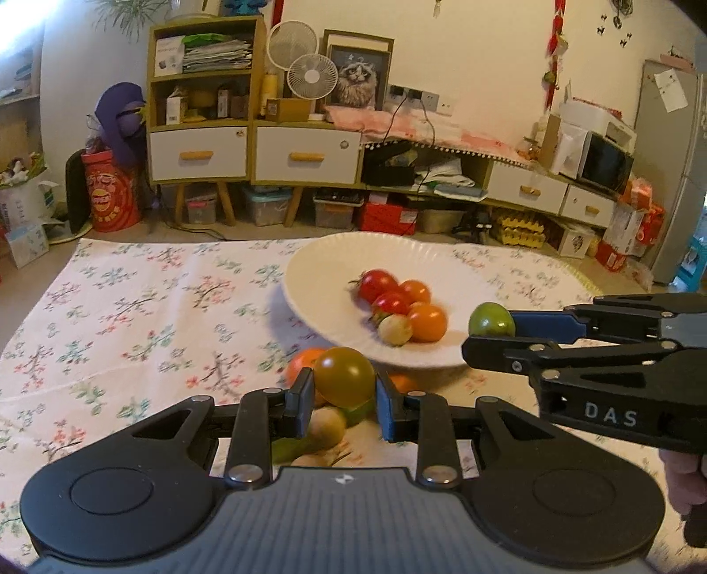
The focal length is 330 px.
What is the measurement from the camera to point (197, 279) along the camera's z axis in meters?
0.34

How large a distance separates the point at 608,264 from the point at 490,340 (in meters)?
1.95

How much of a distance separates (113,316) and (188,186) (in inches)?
39.80

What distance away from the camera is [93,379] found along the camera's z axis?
8.38 inches

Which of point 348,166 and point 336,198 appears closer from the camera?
point 348,166

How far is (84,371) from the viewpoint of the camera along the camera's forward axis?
0.22 meters

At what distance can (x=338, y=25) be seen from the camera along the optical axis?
0.98 m

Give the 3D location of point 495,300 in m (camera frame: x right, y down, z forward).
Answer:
(0.154, -0.002, 0.309)

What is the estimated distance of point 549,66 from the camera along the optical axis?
3.601 feet

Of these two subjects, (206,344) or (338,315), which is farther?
(338,315)

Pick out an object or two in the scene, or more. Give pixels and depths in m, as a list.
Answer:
- tablecloth (133, 309): 0.286 m
- tan fruit (327, 426): 0.204 m
- green tomato (492, 319): 0.163 m
- white plate (327, 274): 0.334 m
- olive-brown tomato (343, 376): 0.144 m
- small pale fruit (394, 329): 0.261 m

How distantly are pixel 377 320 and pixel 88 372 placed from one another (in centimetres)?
26.4

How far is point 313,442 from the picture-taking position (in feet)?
0.66

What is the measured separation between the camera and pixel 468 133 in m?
1.16

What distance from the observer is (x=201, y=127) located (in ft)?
3.07

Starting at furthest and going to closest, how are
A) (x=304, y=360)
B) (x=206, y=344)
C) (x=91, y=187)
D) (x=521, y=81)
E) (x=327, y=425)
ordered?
1. (x=521, y=81)
2. (x=91, y=187)
3. (x=206, y=344)
4. (x=304, y=360)
5. (x=327, y=425)

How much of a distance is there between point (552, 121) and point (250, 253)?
1490 mm

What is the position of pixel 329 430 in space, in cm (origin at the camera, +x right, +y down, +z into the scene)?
(-0.9, 8.4, 20.4)
